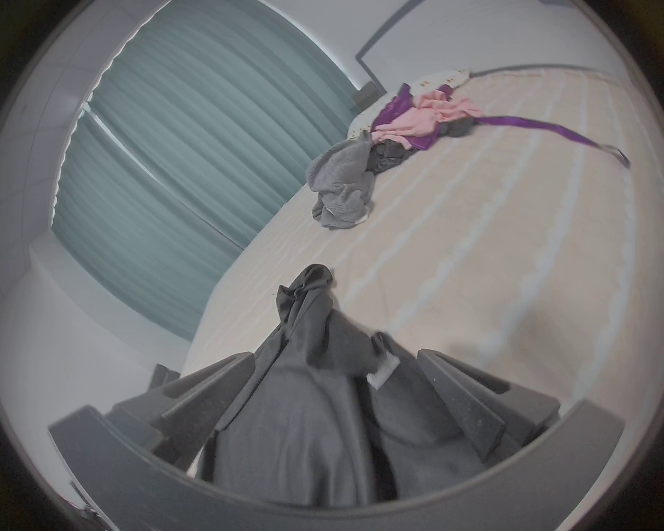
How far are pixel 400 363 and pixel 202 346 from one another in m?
0.80

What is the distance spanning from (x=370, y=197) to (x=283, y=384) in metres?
0.36

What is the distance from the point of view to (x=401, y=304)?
17.2cm

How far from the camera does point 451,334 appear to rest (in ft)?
0.40

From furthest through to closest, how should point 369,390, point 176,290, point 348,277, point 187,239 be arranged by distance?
point 176,290 > point 187,239 > point 348,277 > point 369,390

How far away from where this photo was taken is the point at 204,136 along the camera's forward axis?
101.6 cm

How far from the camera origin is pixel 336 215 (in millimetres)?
323

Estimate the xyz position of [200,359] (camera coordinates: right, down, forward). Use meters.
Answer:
(-0.493, 0.351, 0.534)

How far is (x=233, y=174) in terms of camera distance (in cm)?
123.7

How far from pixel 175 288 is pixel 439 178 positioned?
2283 millimetres

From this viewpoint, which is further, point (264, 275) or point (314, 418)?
point (264, 275)

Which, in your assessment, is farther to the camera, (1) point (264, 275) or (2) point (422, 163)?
(1) point (264, 275)

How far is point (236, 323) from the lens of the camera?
45.6cm

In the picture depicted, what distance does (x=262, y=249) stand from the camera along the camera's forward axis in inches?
29.87

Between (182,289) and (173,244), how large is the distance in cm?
51.6

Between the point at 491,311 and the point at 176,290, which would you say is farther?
the point at 176,290

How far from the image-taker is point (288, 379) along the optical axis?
0.21 metres

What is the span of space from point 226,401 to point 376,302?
0.17 meters

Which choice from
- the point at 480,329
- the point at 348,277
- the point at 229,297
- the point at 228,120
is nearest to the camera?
the point at 480,329

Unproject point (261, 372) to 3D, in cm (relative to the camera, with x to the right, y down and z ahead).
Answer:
(-10.9, 16.7, 24.5)

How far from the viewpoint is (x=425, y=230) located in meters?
0.20

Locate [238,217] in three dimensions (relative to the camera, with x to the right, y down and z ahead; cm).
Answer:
(-80.3, -41.9, 142.2)

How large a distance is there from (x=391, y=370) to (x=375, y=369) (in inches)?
0.57
